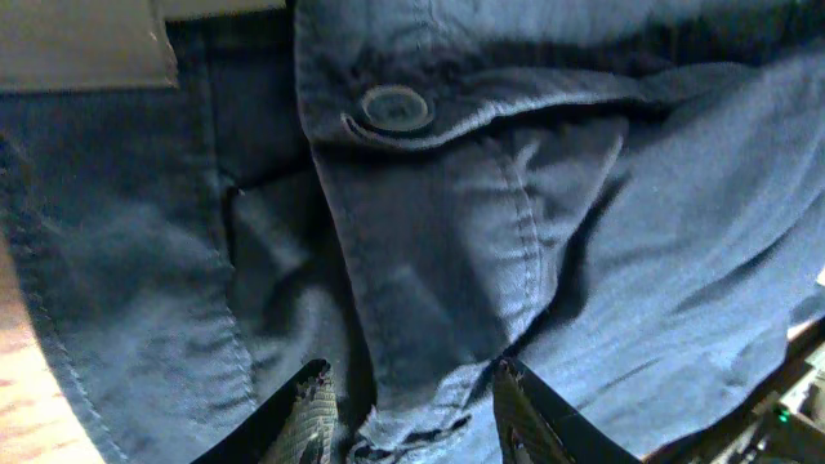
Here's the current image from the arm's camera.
Q: how far up or down should you move the gripper, in its own frame, to line up on the garment near (459,231), in centimetres? Answer in JSON. Positive means up.
A: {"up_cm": 2.9}
Q: How far does the hand need to go straight ahead to be even with the garment near (459,231), in centimetres? Answer in JSON.
A: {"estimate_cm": 1.8}
Q: Which side would I find the garment near (459,231) on relative to my fingers, left or right? Answer in JSON.
A: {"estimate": "right"}
